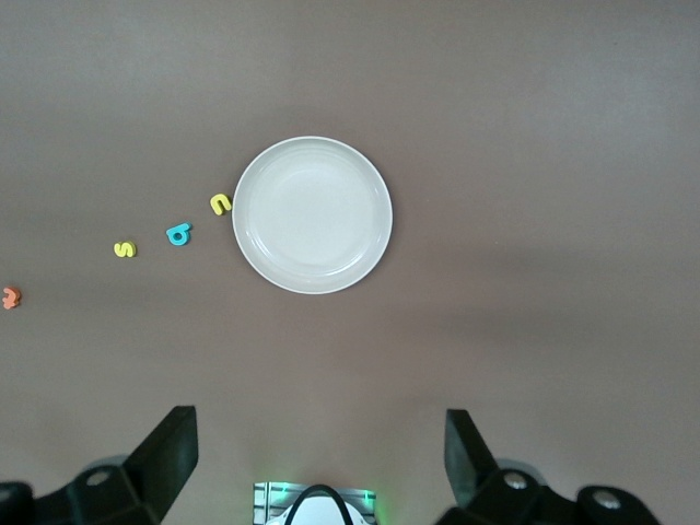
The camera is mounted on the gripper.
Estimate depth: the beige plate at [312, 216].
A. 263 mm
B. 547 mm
B. 547 mm
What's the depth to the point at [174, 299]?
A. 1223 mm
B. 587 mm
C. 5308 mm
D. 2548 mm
B. 587 mm
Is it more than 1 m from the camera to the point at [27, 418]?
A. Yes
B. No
B. No
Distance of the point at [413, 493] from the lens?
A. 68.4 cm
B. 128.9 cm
A. 68.4 cm
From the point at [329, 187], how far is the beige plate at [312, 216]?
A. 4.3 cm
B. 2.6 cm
A. 4.3 cm
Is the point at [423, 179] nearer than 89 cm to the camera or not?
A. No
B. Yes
B. Yes
